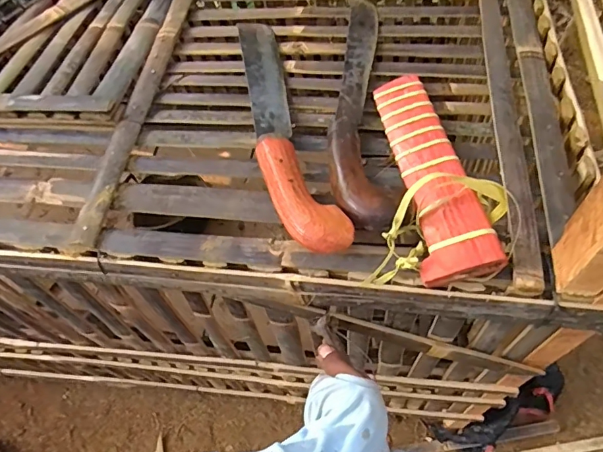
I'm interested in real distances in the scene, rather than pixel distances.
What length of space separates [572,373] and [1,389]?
1517 millimetres

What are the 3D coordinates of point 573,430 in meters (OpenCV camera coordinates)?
(0.655, 0.494, 1.128)

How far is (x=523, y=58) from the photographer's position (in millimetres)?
576

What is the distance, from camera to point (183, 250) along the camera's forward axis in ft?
1.532

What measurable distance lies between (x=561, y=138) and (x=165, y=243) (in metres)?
0.432

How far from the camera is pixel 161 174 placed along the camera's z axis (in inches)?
20.55

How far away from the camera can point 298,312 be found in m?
0.527

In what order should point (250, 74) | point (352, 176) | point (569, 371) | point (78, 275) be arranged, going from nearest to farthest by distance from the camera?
1. point (352, 176)
2. point (78, 275)
3. point (250, 74)
4. point (569, 371)

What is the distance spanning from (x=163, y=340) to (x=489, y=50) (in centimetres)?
61.7

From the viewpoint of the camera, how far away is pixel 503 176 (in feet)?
1.560

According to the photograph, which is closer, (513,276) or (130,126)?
(513,276)

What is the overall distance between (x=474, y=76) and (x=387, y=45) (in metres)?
0.120

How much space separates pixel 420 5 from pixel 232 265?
45.0 cm

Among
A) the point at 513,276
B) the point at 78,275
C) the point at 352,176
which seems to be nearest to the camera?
the point at 513,276

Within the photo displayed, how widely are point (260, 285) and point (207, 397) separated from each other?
0.861m

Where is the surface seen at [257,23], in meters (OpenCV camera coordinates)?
(-0.062, -0.283, 0.654)

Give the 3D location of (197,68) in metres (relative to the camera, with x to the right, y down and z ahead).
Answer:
(-0.136, -0.206, 0.611)

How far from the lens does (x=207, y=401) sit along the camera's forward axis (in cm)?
121.3

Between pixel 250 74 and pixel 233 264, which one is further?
pixel 250 74

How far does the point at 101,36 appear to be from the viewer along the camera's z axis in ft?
2.108

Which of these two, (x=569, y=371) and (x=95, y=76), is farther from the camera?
(x=569, y=371)

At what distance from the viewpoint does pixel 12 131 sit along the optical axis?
22.71 inches

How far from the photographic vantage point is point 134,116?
0.556m
